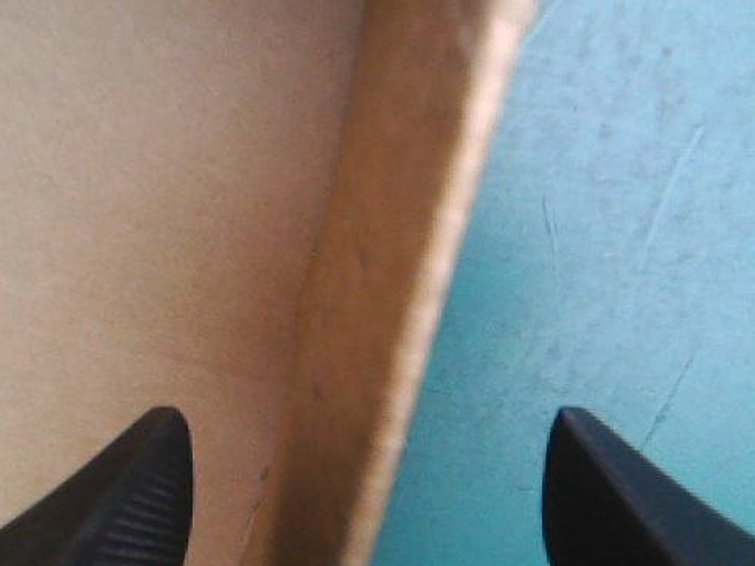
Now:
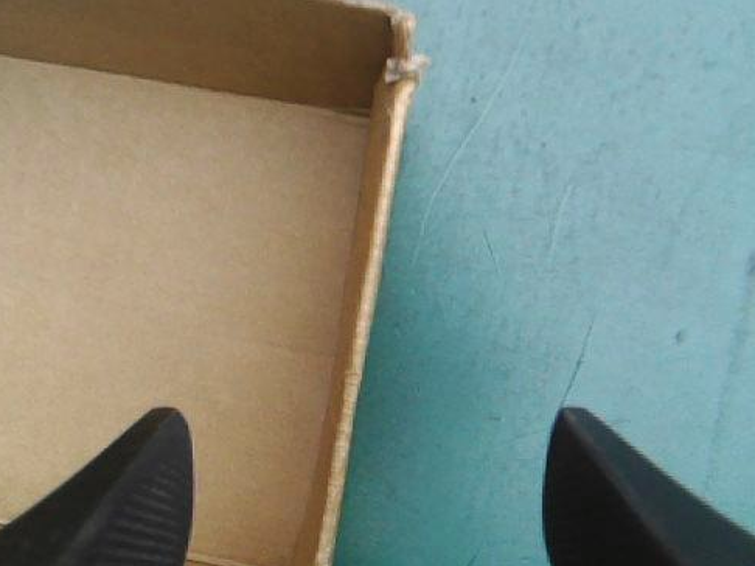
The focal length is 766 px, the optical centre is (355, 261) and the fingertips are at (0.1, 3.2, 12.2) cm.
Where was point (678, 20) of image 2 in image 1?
out of view
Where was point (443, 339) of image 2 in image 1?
[455, 367]
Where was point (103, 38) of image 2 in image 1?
out of view
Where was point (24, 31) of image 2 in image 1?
out of view
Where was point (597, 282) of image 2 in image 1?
[711, 295]
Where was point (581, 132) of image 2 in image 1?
[735, 35]
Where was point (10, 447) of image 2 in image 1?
out of view
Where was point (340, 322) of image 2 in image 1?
[297, 333]
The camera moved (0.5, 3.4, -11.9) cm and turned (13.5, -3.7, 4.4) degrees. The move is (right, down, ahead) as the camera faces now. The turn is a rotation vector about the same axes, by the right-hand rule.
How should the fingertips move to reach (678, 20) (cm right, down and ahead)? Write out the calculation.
Match in image 1: out of view, so can't triangulate
Depth: about 28.6 cm
Right of the camera: about 11.9 cm
Down from the camera: about -8.9 cm
From the fingertips = (right, down, depth) - fingertips = (11.9, -8.9, 28.6) - (0.1, 3.2, 12.2) = (11.8, -12.1, 16.4) cm
Between the fingers? no
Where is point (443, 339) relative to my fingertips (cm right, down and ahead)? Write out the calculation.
Match in image 1: (455, 367)
Lens distortion: small
Without the rotation = (455, 367) rotated by (-13.5, 3.7, -4.4) degrees = (530, 552)
Disparity in y = 552 - 339 = 213 px
Pixels from centre = 552 - 261 = 291 px
Depth = (focal length * move down - pixels from centre * move ahead) / disparity = (766 * 3.4 - 291 * (-11.9)) / 213 = (2604.4 - (-3462.9)) / 213 = 6067.3 / 213 = 28.5 cm
Right of the camera = (x - centre x) * depth / focal length = (443 - 355) * 28.5 / 766 = 3.3 cm
Down from the camera = (y - centre y) * depth / focal length = (339 - 261) * 28.5 / 766 = 2.9 cm
From the fingertips = (right, down, depth) - fingertips = (3.3, 2.9, 28.5) - (0.1, 3.2, 12.2) = (3.2, -0.3, 16.3) cm
Between the fingers? no
